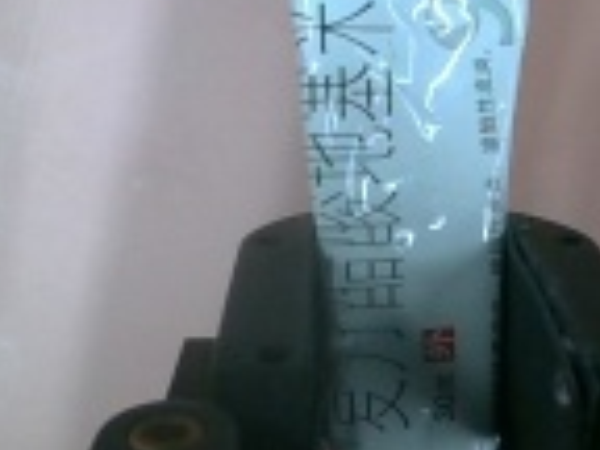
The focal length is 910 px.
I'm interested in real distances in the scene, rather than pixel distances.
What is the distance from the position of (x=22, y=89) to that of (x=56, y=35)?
0.049ft

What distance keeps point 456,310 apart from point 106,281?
0.467ft

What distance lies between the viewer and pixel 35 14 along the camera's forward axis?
214mm

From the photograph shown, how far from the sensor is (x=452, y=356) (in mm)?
96

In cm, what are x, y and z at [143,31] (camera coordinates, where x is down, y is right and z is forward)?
(-4.7, -3.7, 21.9)

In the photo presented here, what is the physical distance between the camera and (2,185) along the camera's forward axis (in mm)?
216

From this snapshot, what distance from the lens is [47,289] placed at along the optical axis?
22.0 cm

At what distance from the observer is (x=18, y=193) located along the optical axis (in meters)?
0.217

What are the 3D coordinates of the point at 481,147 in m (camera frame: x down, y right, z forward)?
(-0.008, 0.019, 0.093)

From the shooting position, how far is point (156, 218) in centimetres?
22.3

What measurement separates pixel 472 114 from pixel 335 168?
15 mm

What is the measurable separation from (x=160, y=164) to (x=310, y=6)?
0.137 m

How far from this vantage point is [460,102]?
91mm

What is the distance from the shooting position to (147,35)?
219 mm

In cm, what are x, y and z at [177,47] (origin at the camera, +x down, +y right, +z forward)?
(-4.3, -3.0, 22.1)

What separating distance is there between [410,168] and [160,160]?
138 millimetres

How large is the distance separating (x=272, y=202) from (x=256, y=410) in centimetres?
15.4

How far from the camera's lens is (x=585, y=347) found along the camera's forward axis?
0.076 m
